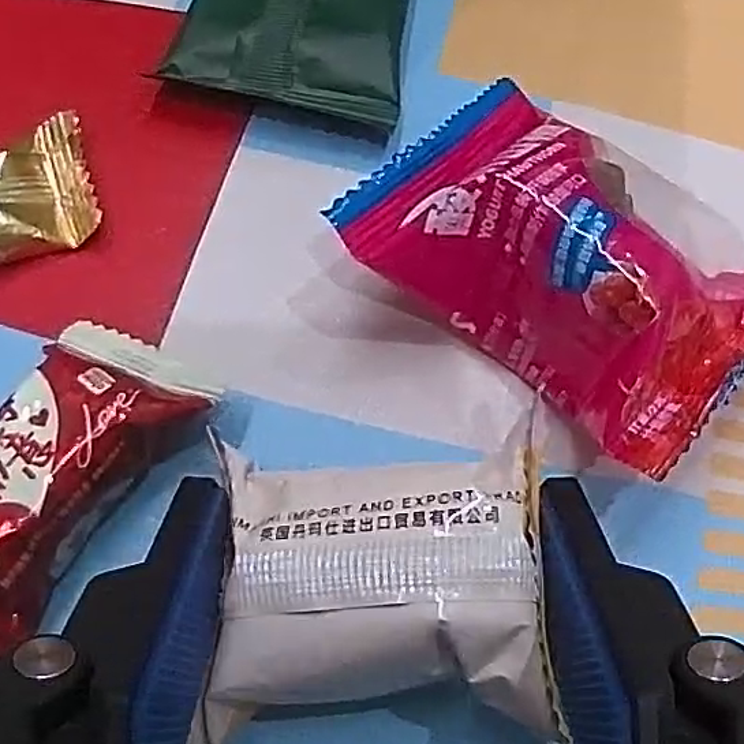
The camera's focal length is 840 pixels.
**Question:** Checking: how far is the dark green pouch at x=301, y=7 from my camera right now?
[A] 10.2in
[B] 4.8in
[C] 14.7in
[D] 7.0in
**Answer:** [D] 7.0in

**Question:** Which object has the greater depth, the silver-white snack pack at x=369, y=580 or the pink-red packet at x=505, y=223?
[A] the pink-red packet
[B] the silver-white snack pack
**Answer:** [A] the pink-red packet

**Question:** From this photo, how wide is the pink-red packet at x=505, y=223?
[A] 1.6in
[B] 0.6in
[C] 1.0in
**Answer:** [A] 1.6in

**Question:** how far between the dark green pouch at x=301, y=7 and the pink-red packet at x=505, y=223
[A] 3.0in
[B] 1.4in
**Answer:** [A] 3.0in

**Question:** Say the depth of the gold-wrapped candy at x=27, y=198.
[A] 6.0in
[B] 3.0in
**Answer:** [A] 6.0in

